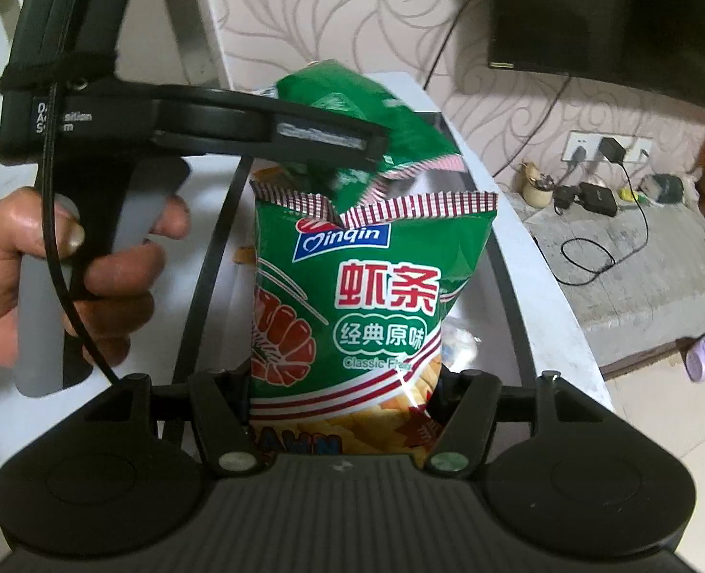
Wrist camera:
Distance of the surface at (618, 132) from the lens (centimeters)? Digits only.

68.8

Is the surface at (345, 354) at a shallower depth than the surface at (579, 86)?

Yes

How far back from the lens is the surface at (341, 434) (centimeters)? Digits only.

9.1

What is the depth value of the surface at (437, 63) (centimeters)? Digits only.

56.8

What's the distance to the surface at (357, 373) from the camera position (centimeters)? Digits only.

9.3

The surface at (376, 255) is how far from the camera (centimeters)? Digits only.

9.6

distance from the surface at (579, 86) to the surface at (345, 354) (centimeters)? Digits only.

85.8

